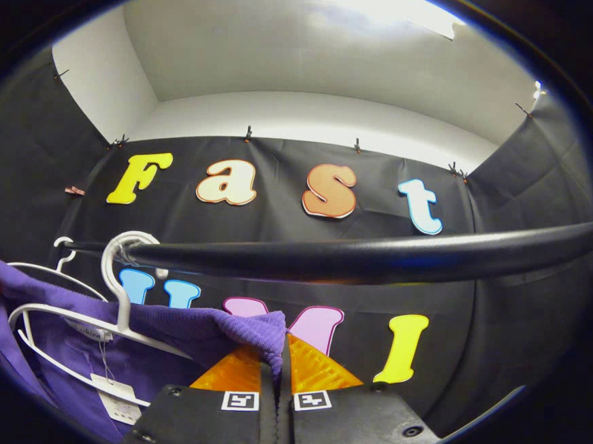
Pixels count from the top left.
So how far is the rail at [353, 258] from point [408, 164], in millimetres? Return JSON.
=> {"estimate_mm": 1040}
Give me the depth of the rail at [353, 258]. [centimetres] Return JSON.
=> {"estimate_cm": 6.6}
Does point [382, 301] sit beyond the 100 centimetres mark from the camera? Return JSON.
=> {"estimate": false}
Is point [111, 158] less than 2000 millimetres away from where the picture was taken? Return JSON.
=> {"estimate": true}
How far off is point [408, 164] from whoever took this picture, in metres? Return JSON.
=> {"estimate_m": 0.907}
